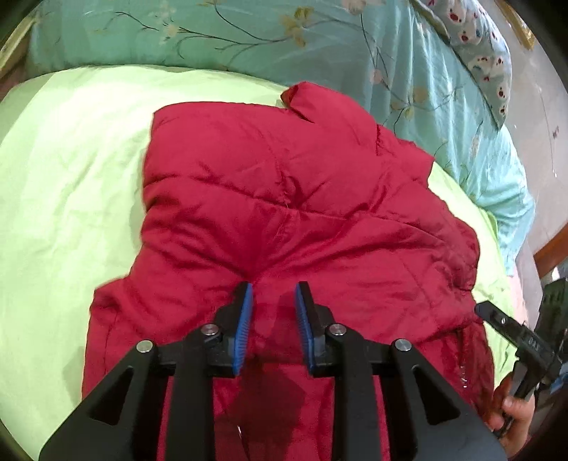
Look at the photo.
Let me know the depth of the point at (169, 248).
Around 11.3 cm
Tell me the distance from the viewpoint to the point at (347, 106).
Around 24.4 cm
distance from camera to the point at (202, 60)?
Around 24.0 cm
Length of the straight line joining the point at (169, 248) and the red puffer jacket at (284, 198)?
Around 7.6 cm
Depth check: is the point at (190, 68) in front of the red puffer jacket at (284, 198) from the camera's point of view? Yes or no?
No
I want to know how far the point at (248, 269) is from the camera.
Around 13.1 cm
